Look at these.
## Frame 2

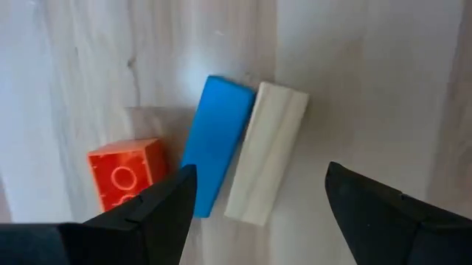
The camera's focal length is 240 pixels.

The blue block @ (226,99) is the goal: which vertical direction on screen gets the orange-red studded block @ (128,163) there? Up.
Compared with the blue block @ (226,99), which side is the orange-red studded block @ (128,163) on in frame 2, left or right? Left.
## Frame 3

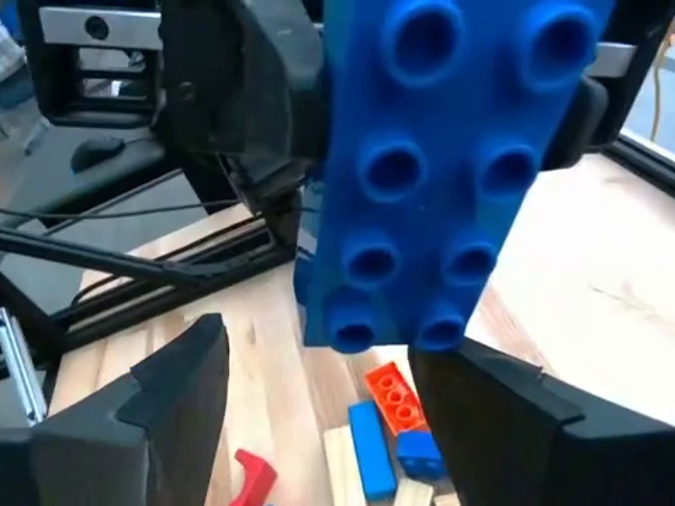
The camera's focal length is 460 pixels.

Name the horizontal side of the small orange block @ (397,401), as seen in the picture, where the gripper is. Left.
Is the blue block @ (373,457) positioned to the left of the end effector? No.
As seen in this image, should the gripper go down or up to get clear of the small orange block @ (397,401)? Up.
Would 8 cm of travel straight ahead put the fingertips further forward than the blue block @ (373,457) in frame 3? No.
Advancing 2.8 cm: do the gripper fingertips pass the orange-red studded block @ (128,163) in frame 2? Yes.
